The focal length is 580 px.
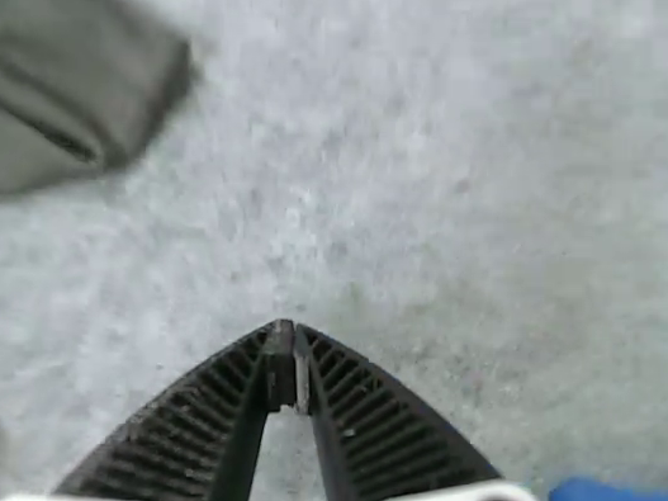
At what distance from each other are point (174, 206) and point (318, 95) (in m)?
0.048

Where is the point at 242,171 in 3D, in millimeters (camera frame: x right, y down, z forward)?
(-24, -20, 148)

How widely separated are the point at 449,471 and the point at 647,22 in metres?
0.149

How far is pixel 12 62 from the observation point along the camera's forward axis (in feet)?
0.438

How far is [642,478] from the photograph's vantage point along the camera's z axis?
0.515ft

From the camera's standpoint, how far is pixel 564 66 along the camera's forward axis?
0.164m

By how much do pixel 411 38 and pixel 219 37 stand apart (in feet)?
0.170

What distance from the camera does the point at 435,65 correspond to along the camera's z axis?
15.8 centimetres

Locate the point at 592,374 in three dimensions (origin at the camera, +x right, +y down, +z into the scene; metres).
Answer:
(0.069, 0.033, 0.157)

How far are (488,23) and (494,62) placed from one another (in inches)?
0.45

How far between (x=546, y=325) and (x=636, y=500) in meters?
0.045

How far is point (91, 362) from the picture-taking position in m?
0.139

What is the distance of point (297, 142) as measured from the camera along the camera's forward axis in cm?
15.1

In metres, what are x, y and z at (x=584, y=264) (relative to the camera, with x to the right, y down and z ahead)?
(0.068, 0.004, 0.160)

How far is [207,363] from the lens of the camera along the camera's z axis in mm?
109

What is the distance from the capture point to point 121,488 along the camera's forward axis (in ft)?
0.265

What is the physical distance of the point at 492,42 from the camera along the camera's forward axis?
16.1 centimetres

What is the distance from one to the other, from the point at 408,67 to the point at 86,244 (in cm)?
9.6
